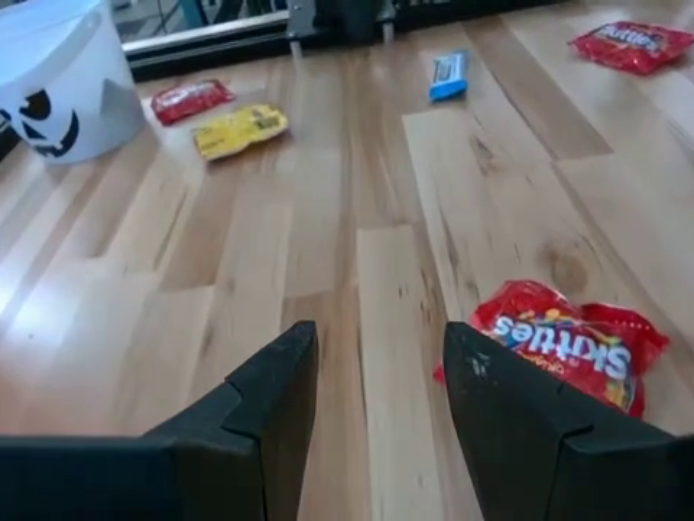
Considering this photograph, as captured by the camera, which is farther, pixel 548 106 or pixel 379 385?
pixel 548 106

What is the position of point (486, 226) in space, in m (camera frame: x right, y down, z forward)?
(0.084, -0.020, 0.281)

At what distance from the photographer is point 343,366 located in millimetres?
227

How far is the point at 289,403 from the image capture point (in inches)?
2.78

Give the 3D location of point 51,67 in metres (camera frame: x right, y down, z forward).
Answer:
(-0.241, -0.157, 0.377)

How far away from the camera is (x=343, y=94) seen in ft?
1.476

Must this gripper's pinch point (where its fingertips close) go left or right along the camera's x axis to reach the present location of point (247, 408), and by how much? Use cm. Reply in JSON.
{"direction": "left", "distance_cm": 2.3}

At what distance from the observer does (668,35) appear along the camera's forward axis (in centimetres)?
40.1

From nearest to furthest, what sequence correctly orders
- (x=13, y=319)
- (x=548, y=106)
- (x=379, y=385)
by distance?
(x=379, y=385) → (x=13, y=319) → (x=548, y=106)

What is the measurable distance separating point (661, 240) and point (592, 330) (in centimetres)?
9.1

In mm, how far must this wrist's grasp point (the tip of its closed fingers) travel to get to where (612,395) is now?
125

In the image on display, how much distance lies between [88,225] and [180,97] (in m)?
0.196

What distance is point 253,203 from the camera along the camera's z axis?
34.2 centimetres

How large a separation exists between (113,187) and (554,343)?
363 mm

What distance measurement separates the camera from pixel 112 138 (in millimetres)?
443

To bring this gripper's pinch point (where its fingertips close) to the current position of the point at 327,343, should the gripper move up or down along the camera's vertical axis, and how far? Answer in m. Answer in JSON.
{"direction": "down", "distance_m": 0.022}

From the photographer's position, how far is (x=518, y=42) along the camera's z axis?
1.525 ft

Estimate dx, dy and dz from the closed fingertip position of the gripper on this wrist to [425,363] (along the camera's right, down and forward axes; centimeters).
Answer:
(2.8, 2.9, 11.1)

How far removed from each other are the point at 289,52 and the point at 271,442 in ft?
1.866

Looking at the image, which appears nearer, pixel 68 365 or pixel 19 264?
pixel 68 365

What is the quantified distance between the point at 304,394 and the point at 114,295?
9.94 inches

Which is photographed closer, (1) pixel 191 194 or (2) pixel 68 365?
(2) pixel 68 365

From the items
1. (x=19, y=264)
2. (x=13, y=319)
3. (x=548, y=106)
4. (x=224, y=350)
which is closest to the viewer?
(x=224, y=350)

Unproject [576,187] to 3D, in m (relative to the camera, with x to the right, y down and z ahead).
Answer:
(0.144, -0.046, 0.294)

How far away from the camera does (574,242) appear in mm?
260

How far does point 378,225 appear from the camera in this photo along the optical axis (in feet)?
0.985

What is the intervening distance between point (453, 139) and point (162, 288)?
0.234m
